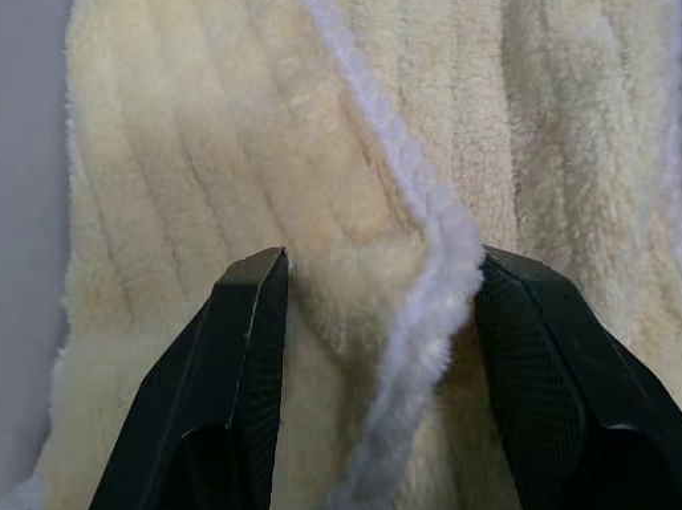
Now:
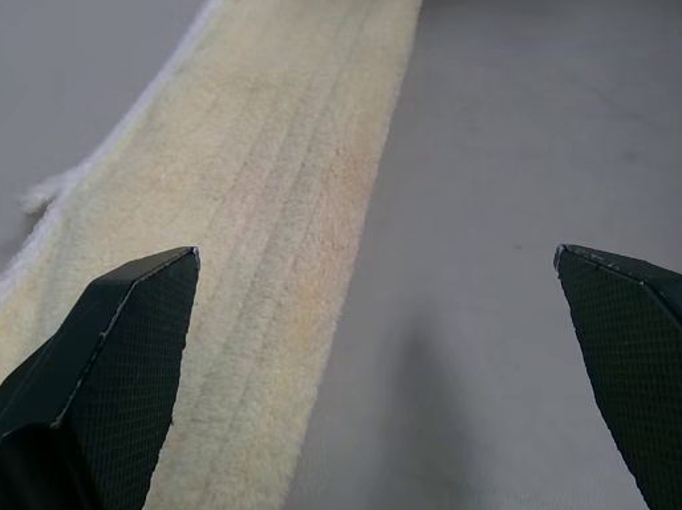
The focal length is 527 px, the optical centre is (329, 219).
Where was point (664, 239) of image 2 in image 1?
out of view
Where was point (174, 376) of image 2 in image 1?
on the gripper
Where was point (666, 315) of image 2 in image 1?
on the gripper
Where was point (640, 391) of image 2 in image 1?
on the gripper
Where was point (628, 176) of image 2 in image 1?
out of view
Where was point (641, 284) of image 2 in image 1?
on the gripper
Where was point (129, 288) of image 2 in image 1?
on the gripper
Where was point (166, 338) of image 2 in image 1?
on the gripper
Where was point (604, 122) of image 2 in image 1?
out of view
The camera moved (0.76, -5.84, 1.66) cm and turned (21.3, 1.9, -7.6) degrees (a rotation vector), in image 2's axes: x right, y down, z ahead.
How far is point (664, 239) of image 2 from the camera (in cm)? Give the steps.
Same point in image 1: out of view, so can't triangulate
Depth ≈ 16.0 cm
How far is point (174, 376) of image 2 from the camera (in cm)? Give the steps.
Same point in image 1: it moves with the camera, so can't triangulate
Depth ≈ 8.9 cm
